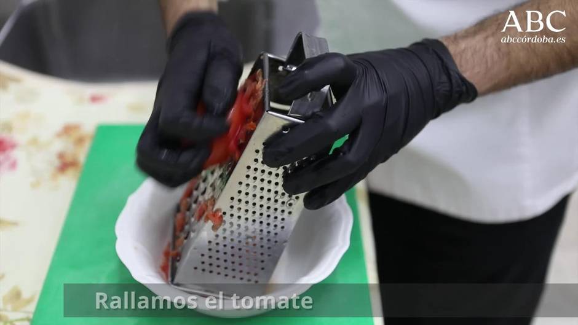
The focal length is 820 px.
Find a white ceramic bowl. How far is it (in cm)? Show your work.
Pixel: (290, 269)
Edge pixels: (117, 238), (344, 252)
Size in the image = √((344 - 117)² + (252 - 238)²) = 227 px
Physical size ≈ 18.5 cm
Depth = focal length · physical size / size in the image = 820 · 18.5 / 227 = 66.8 cm
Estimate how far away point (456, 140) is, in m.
0.756
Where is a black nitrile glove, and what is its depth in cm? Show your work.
Pixel: (364, 113)
Edge pixels: (272, 166), (449, 56)
Size in the image = √((449 - 272)² + (166 - 56)²) = 208 px
Physical size ≈ 15.5 cm
Depth = focal length · physical size / size in the image = 820 · 15.5 / 208 = 61.1 cm
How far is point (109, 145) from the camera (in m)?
0.805
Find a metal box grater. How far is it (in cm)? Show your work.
Pixel: (248, 195)
Edge pixels: (209, 295), (310, 37)
Size in the image = √((310 - 209)² + (295 - 37)²) = 277 px
Physical size ≈ 21.5 cm
Depth = focal length · physical size / size in the image = 820 · 21.5 / 277 = 63.6 cm
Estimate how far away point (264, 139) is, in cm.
57.8
